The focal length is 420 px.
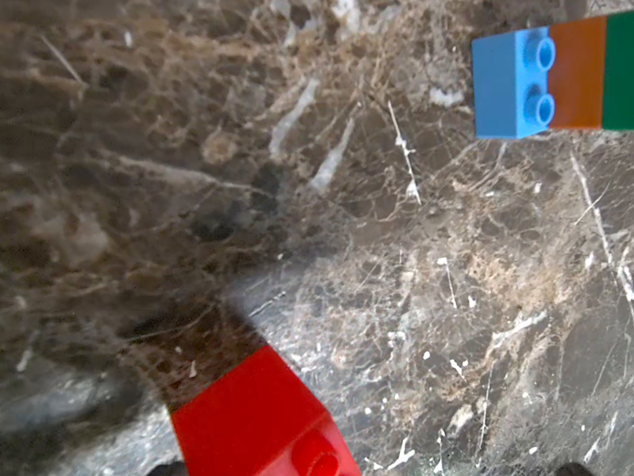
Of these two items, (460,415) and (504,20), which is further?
(460,415)

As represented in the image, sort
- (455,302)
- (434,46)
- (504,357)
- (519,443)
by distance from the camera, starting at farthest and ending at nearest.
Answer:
(519,443) → (504,357) → (455,302) → (434,46)

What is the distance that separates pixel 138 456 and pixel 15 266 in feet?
0.182

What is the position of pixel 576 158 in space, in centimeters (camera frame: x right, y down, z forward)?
(12.6, -3.5, 18.7)

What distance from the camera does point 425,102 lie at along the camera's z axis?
5.46 inches

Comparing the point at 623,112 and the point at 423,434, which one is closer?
the point at 623,112

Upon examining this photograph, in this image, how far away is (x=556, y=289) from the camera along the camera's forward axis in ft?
0.658

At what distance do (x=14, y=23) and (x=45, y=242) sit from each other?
0.133 ft

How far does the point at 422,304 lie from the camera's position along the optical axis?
0.156m

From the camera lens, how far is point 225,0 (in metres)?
0.105

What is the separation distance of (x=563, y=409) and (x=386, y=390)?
148mm

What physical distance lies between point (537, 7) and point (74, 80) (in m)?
0.159

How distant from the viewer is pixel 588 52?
0.123 m

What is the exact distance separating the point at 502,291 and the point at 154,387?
0.468 ft

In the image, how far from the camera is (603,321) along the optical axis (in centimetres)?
23.4

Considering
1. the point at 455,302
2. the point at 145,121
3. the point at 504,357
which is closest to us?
the point at 145,121

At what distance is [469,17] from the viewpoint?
0.141m

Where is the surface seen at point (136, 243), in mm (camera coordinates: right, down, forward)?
(-42, 2, 106)

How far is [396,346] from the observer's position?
0.505 feet

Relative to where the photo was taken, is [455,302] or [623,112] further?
[455,302]

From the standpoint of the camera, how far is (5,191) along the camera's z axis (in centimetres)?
9.3

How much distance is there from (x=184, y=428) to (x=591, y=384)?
250 millimetres

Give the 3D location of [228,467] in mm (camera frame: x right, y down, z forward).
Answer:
(-19, 48, 94)
